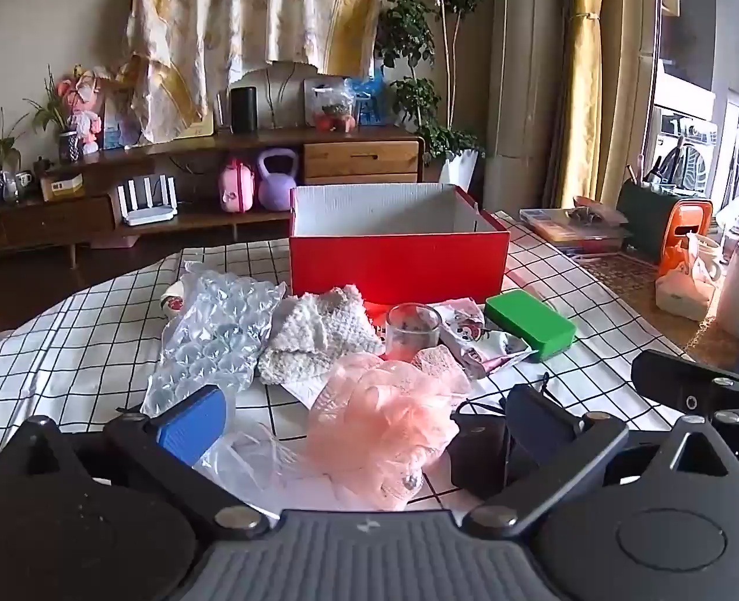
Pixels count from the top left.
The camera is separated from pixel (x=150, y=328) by 51cm.
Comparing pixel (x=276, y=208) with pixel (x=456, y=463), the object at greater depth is pixel (x=276, y=208).
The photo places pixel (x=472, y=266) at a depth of 55cm.
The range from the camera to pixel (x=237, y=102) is 173cm.
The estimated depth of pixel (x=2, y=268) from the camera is 159cm.
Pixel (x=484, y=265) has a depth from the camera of 55cm.
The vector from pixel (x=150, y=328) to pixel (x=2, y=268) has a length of 190cm.
